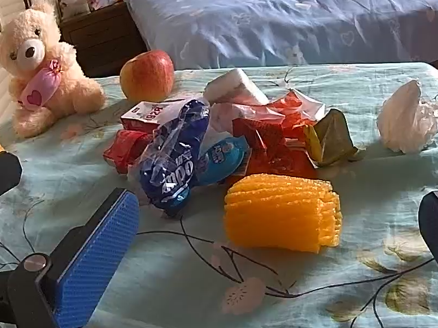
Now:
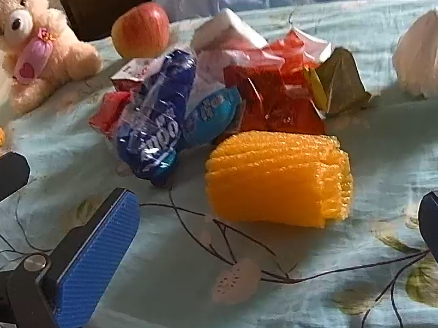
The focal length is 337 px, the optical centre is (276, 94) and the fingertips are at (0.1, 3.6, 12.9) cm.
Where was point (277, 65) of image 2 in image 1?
[278, 120]
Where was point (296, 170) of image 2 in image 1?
[300, 204]
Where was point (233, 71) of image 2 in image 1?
[242, 123]
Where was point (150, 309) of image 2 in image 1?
[166, 318]
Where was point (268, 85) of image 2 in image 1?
[272, 137]
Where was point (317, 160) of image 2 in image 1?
[317, 197]
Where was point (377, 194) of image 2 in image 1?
[361, 229]
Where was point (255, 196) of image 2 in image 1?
[265, 224]
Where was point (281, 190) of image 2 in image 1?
[287, 220]
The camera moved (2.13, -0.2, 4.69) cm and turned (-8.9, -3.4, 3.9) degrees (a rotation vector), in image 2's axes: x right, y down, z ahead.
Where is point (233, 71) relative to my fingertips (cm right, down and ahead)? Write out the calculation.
In image 1: (242, 123)
Lens distortion: small
Corrected for the turn = (242, 123) rotated by (8.9, 3.4, -3.9) degrees = (262, 72)
Parallax in x = 262 − 233 = 29 px
Pixels from centre = 262 − 276 = -14 px
Depth = (focal length × move right − pixels from centre × move ahead) / parallax = (337 × 2.13 − (-14) × 4.69) / 29 = (717.81 − (-65.66)) / 29 = 783.47 / 29 = 27.0 cm
Right of the camera = (x − centre x) × depth / focal length = (233 − 276) × 27.0 / 337 = -3.4 cm
Down from the camera = (y − centre y) × depth / focal length = (71 − 94) × 27.0 / 337 = -1.8 cm
From the fingertips = (right, down, depth) − fingertips = (-3.4, -1.8, 27.0) − (0.1, 3.6, 12.9) = (-3.5, -5.4, 14.1) cm
Between the fingers? no
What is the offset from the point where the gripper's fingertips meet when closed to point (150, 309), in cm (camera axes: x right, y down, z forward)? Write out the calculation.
In image 1: (166, 318)
Lens distortion: too large to triangulate
Depth by eye ≈ 16.1 cm
Right of the camera ≈ -7.5 cm
Down from the camera ≈ 12.9 cm
From the fingertips = (right, down, depth) − fingertips = (-7.5, 12.9, 16.1) − (0.1, 3.6, 12.9) = (-7.6, 9.3, 3.2) cm
Between the fingers? no
